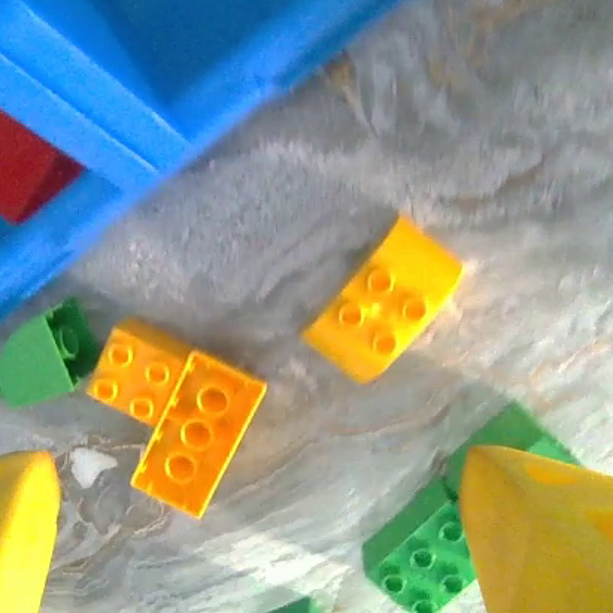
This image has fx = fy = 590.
If a robot misplaced the square green brick at pixel (x=512, y=428) onto the green lego at pixel (x=54, y=349)'s location, which direction in the image fixes it, left or right? Format: JSON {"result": "right"}
If a person described the square green brick at pixel (x=512, y=428) as being to the left of the green lego at pixel (x=54, y=349) here, did they make an error? Format: JSON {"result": "yes"}
